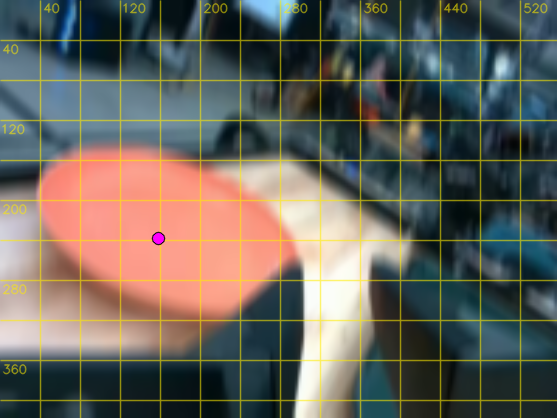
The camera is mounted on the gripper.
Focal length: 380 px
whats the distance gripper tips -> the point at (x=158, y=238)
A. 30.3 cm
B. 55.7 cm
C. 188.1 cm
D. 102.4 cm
A.

